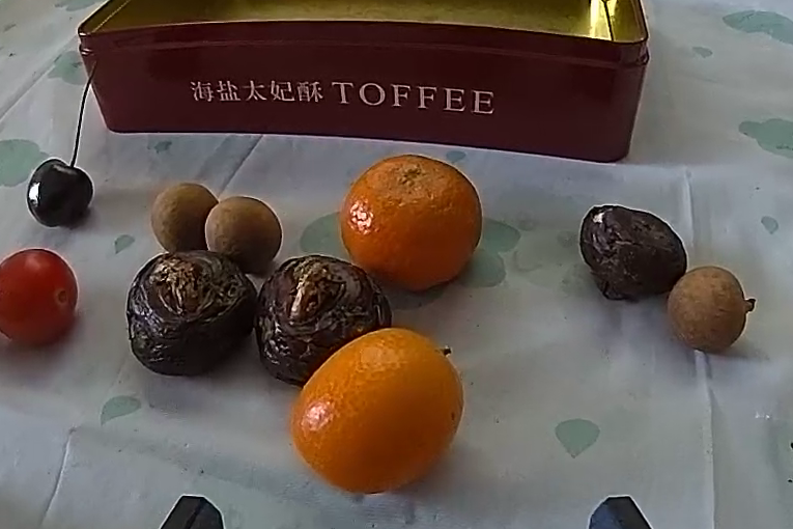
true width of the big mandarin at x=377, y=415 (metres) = 0.040
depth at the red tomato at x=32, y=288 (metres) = 0.174
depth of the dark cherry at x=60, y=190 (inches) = 8.3
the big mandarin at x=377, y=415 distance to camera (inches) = 5.4
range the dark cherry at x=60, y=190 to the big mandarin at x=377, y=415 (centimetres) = 16.2
